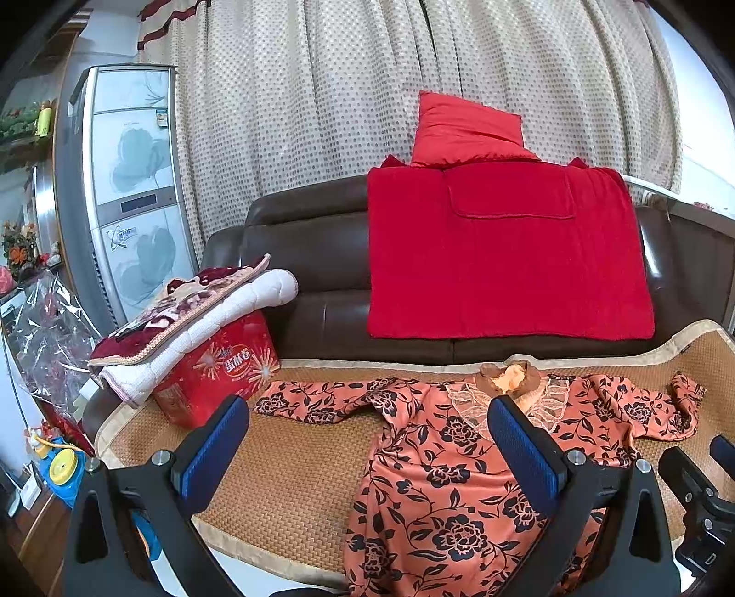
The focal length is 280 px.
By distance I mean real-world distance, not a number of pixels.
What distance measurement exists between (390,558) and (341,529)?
0.271 ft

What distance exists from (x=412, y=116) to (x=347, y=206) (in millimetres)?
449

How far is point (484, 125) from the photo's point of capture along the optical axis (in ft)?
2.65

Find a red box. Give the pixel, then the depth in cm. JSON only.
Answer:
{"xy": [220, 373], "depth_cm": 54.1}

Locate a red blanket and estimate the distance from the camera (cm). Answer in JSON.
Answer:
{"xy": [505, 257], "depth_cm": 67.9}

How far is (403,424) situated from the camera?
44.0 cm

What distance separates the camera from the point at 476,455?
392 millimetres

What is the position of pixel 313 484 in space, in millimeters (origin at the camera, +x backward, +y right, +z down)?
(-384, -83, 267)

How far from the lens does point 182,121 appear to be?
871 millimetres

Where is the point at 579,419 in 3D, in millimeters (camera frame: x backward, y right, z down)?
(-375, 376, 186)

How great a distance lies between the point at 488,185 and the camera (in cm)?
69.0

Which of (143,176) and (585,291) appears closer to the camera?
(585,291)

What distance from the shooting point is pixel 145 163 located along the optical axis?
2.714 feet

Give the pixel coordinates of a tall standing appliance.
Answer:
[132, 184]

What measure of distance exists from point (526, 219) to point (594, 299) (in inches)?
11.61

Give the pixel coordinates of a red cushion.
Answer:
(463, 133)

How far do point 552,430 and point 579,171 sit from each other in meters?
0.76

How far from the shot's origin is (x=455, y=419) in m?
0.48

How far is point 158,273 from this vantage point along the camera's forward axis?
3.282ft

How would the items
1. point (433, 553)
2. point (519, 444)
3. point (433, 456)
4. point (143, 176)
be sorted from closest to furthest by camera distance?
point (519, 444), point (433, 553), point (433, 456), point (143, 176)

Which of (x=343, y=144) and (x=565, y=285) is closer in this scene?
(x=565, y=285)
